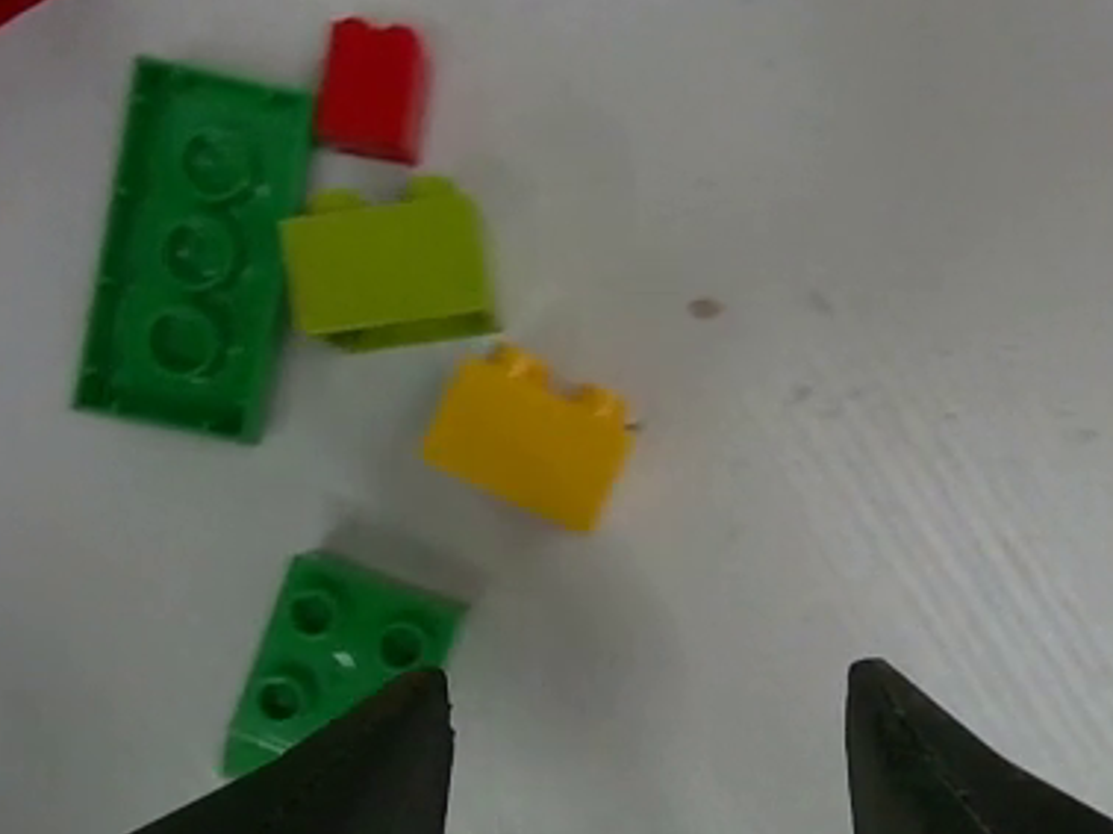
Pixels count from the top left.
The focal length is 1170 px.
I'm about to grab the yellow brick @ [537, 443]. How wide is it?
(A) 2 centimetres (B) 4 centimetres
A
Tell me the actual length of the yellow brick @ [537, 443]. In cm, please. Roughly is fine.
3 centimetres
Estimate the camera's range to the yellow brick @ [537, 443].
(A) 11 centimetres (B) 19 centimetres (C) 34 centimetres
B
